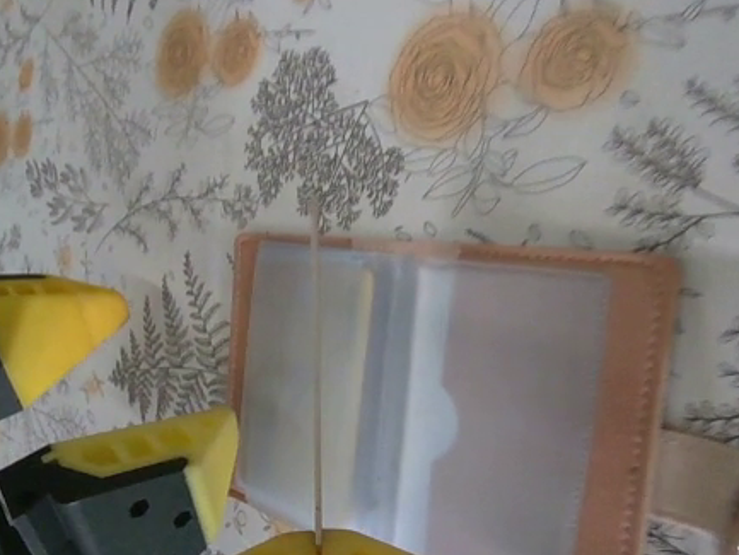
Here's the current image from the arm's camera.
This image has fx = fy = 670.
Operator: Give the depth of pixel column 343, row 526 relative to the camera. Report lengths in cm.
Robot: approx. 22.3 centimeters
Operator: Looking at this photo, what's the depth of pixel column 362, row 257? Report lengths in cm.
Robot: approx. 22.7 centimeters
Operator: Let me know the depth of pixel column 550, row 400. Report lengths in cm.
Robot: approx. 18.2 centimeters
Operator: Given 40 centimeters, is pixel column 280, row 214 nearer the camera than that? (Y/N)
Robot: Y
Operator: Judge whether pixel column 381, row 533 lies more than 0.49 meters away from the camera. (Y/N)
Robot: N
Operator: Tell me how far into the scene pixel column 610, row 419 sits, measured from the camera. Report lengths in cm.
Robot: approx. 17.0 centimeters
